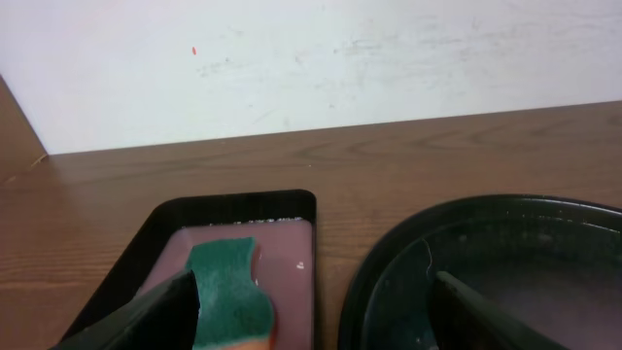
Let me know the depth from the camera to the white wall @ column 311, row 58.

0.540m, roughly.

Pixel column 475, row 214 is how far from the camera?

I'd say 0.346m.

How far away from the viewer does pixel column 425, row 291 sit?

Its depth is about 0.278m.

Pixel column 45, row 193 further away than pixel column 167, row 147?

No.

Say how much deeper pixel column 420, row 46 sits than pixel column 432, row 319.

The gap is 0.444m.

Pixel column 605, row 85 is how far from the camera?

The depth is 0.587m.

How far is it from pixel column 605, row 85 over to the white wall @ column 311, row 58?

About 0.555m.

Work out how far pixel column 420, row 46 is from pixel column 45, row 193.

Estimated: 0.661m.

